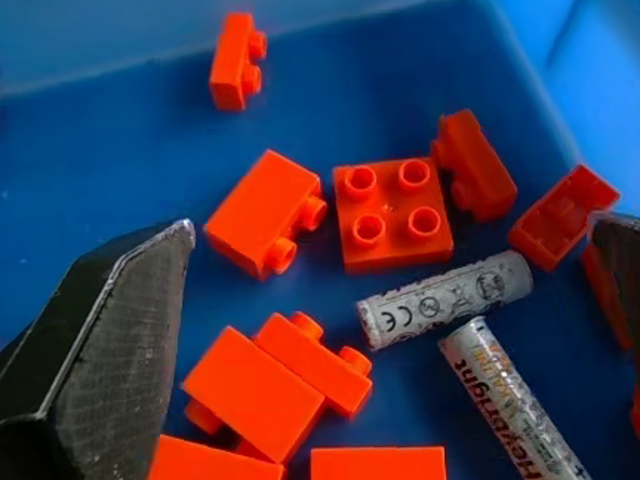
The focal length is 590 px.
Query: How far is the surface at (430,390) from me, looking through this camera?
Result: 15.2 cm.
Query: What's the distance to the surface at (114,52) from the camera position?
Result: 19.2 cm.
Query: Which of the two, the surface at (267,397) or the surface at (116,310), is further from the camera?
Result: The surface at (267,397).
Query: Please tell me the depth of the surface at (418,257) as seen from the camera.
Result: 16.1 cm.
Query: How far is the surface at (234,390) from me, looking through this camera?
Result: 13.9 cm.
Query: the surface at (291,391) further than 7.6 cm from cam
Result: Yep.
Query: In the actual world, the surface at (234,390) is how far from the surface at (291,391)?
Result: 1.3 cm.
